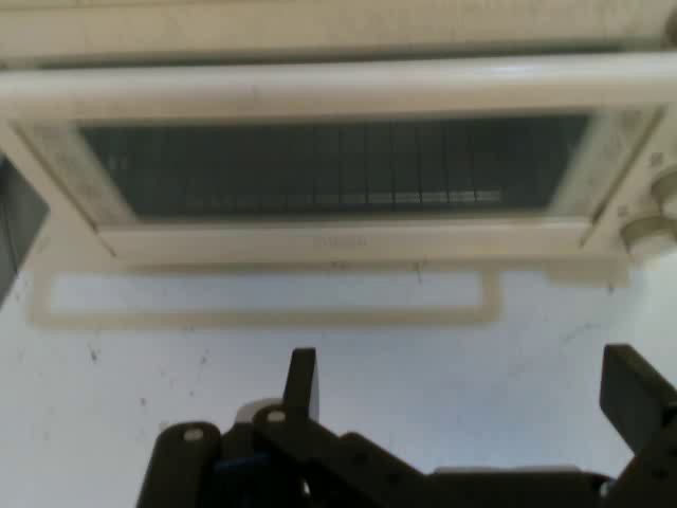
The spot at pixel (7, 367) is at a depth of 551 mm.
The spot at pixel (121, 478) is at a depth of 494 mm.
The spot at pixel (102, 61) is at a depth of 335 mm.
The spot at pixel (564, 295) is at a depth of 549 mm.
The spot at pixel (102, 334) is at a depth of 559 mm.
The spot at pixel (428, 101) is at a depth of 300 mm.
